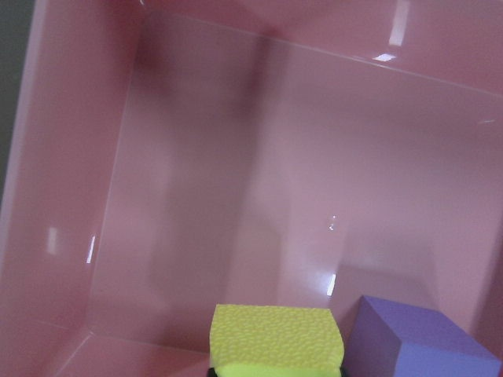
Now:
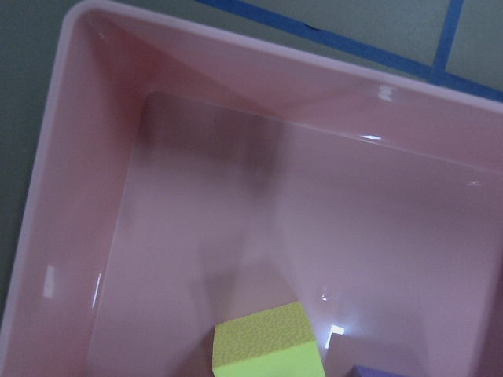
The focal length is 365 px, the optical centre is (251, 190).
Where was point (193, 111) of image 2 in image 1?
[192, 34]
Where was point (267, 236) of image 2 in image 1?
[272, 166]
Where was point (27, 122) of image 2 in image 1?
[19, 51]
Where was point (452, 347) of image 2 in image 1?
[460, 275]
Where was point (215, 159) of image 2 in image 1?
[217, 86]
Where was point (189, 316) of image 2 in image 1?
[196, 249]
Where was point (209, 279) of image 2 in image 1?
[214, 211]
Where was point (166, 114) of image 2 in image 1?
[163, 38]
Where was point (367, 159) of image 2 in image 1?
[375, 83]
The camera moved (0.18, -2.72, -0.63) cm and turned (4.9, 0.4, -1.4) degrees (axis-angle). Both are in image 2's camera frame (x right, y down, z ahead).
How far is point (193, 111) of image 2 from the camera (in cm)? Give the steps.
Match in image 1: (192, 34)
Lens distortion: small
With the camera's turn undone = (192, 34) rotated by (-4.9, -0.4, 1.4) degrees = (195, 68)
Disparity in y = 68 − 111 = -43 px
Pixels from centre = 68 − 190 = -122 px
Depth = (focal length × move down − pixels from centre × move ahead) / disparity = (365 × (-2.72) − (-122) × (-0.63)) / (-43) = (-992.8 − 76.86) / (-43) = -1069.66 / (-43) = 24.9 cm
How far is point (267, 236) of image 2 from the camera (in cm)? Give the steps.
Match in image 1: (272, 166)
Lens distortion: small
With the camera's turn undone = (272, 166) rotated by (-4.9, -0.4, 1.4) degrees = (270, 198)
Disparity in y = 198 − 236 = -38 px
Pixels from centre = 198 − 190 = 8 px
Depth = (focal length × move down − pixels from centre × move ahead) / disparity = (365 × (-2.72) − 8 × (-0.63)) / (-38) = (-992.8 − (-5.04)) / (-38) = -987.76 / (-38) = 26.0 cm
